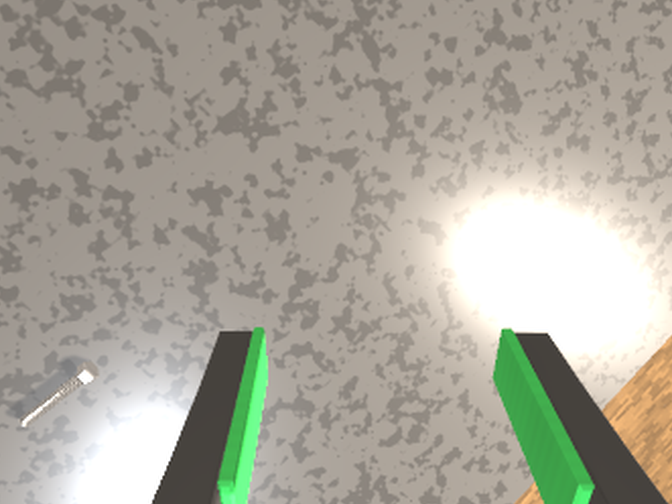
Question: Is my end effector aligned on the spot at (230,155) inside 3.2 cm?
1: Yes
2: No
Answer: 2

Question: Up or down from the gripper's aim in the wrist cam: how far to the bolt at (74,383)?
1: 7.4 cm down
2: 7.4 cm up
Answer: 1

Question: What's the approach-axis offset to the bolt at (74,383) from the fingertips?
1: 6.0 cm
2: 19.9 cm
3: 36.2 cm
4: 11.0 cm
Answer: 1

Question: would 4 cm of forward travel leave the gripper short of the spot at (230,155)
1: Yes
2: No
Answer: 1

Question: By how much, and which way, is the bolt at (74,383) off to the side of the gripper?
1: 11.4 cm right
2: 11.4 cm left
Answer: 2

Question: What translation of the gripper, in its own frame, lands the fingertips on the spot at (563,57)?
1: 9.8 cm right / 4.1 cm down / 15.1 cm forward
2: 9.8 cm left / 4.1 cm up / 15.1 cm forward
3: 9.8 cm right / 4.1 cm up / 15.1 cm forward
4: 9.8 cm left / 4.1 cm down / 15.1 cm forward
Answer: 3

